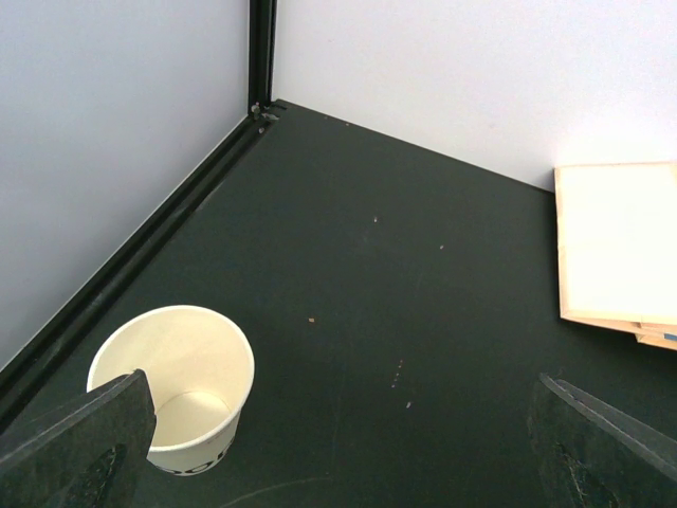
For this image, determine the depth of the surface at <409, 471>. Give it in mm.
The surface at <409, 471> sits about 323 millimeters away.
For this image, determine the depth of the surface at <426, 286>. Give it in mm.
The surface at <426, 286> sits about 452 millimeters away.
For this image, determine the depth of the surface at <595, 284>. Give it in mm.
The surface at <595, 284> sits about 459 millimeters away.
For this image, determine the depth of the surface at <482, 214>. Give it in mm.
The surface at <482, 214> sits about 551 millimeters away.
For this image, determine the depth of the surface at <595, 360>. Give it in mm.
The surface at <595, 360> sits about 425 millimeters away.
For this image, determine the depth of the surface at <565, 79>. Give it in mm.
The surface at <565, 79> sits about 526 millimeters away.
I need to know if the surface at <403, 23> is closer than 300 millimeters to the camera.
No
